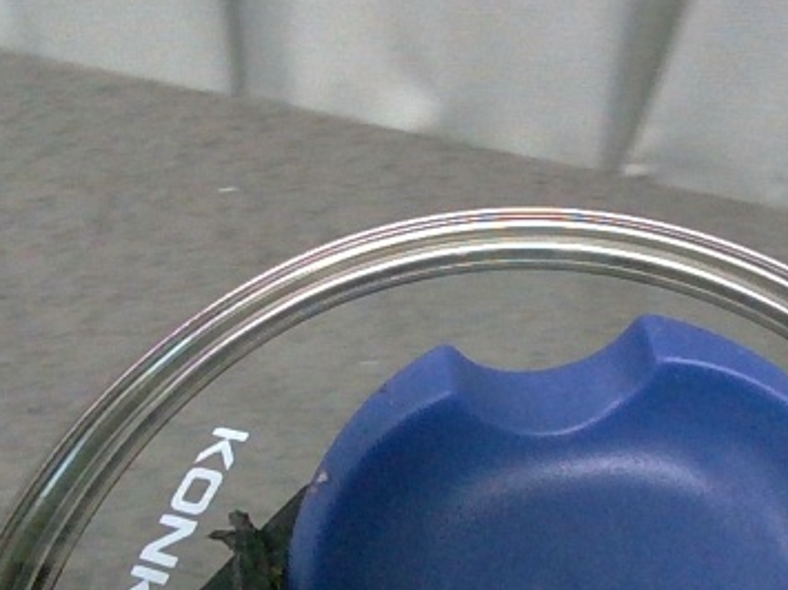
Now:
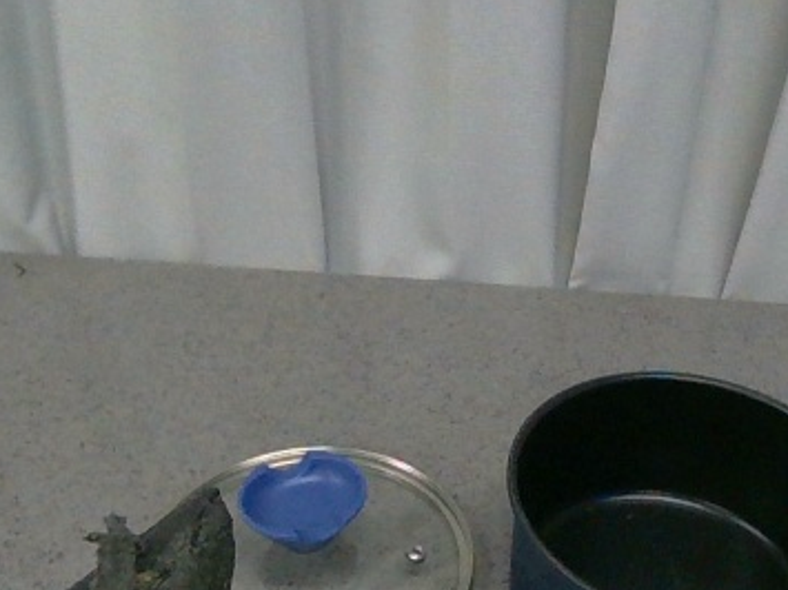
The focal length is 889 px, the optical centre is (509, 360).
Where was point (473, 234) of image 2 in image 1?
[474, 71]
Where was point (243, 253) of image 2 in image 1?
[100, 51]
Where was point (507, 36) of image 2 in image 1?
out of view
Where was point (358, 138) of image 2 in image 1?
out of view
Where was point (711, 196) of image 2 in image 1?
out of view
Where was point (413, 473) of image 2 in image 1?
hidden
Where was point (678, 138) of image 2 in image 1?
out of view
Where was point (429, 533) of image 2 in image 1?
out of view
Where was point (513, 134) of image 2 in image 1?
out of view
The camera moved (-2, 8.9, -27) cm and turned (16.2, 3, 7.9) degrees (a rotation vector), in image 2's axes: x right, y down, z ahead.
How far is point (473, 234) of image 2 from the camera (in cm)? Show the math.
Match in image 1: (474, 71)
Lens distortion: small
Corrected for the turn = (474, 71) rotated by (-16.2, -3, -7.9) degrees = (409, 341)
Disparity in y = 341 − 234 = 107 px
Pixels from centre = 341 − 360 = -19 px
Depth = (focal length × move down − pixels from centre × move ahead) / disparity = (889 × 8.9 − (-19) × (-27)) / 107 = (7912.1 − 513) / 107 = 7399.1 / 107 = 69.2 cm
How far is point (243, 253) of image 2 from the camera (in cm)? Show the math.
Match in image 1: (100, 51)
Lens distortion: small
Corrected for the turn = (100, 51) rotated by (-16.2, -3, -7.9) degrees = (42, 369)
Disparity in x = 42 − 243 = -201 px
Pixels from centre = 42 − 509 = -467 px
Depth = (focal length × move right − pixels from centre × move ahead) / disparity = (889 × (-2) − (-467) × (-27)) / (-201) = (-1778 − 12609) / (-201) = -14387 / (-201) = 71.6 cm
